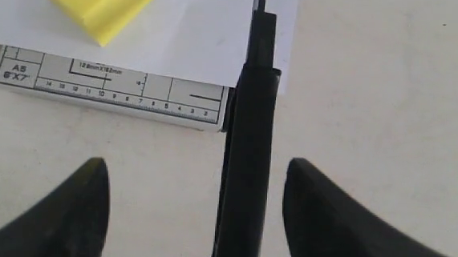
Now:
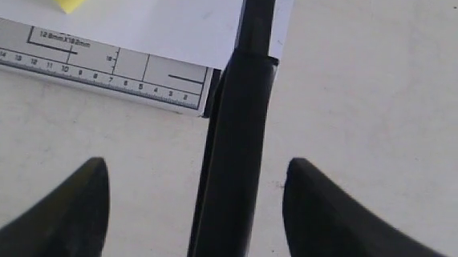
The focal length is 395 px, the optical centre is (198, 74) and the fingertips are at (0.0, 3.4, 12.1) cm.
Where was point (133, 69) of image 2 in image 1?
[159, 91]
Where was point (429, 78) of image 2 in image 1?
[427, 90]
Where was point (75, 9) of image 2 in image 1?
[109, 42]
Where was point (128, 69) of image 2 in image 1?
[155, 91]
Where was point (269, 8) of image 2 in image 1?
[271, 30]
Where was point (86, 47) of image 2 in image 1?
[118, 74]
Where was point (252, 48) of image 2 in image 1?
[258, 62]
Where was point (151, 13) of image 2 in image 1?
[173, 42]
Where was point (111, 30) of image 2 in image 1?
[139, 58]
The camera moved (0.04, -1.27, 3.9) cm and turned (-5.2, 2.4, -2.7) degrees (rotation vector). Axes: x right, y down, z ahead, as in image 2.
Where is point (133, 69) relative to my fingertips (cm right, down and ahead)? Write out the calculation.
Same point in image 1: (159, 91)
Lens distortion: small
With the camera's turn undone = (159, 91) rotated by (5.2, -2.4, 2.7) degrees = (142, 53)
Disparity in y = 53 - 69 = -16 px
Pixels from centre = 53 - 74 = -21 px
Depth = (focal length * move down - pixels from centre * move ahead) / disparity = (395 * (-1.27) - (-21) * 3.9) / (-16) = (-501.65 - (-81.9)) / (-16) = -419.75 / (-16) = 26.2 cm
Right of the camera = (x - centre x) * depth / focal length = (133 - 198) * 26.2 / 395 = -4.3 cm
Down from the camera = (y - centre y) * depth / focal length = (69 - 74) * 26.2 / 395 = -0.3 cm
Offset = (right, down, depth) - fingertips = (-4.3, -0.3, 26.2) - (0.0, 3.4, 12.1) = (-4.3, -3.7, 14.1) cm
Between the fingers? no
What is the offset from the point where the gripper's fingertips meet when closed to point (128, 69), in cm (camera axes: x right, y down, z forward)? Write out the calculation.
Same point in image 1: (155, 91)
Lens distortion: small
With the camera's turn undone = (155, 91) rotated by (5.2, -2.4, 2.7) degrees = (138, 53)
Disparity in y = 53 - 69 = -16 px
Pixels from centre = 53 - 74 = -21 px
Depth = (focal length * move down - pixels from centre * move ahead) / disparity = (395 * (-1.27) - (-21) * 3.9) / (-16) = (-501.65 - (-81.9)) / (-16) = -419.75 / (-16) = 26.2 cm
Right of the camera = (x - centre x) * depth / focal length = (128 - 198) * 26.2 / 395 = -4.6 cm
Down from the camera = (y - centre y) * depth / focal length = (69 - 74) * 26.2 / 395 = -0.3 cm
Offset = (right, down, depth) - fingertips = (-4.6, -0.3, 26.2) - (0.0, 3.4, 12.1) = (-4.6, -3.7, 14.1) cm
Between the fingers? no
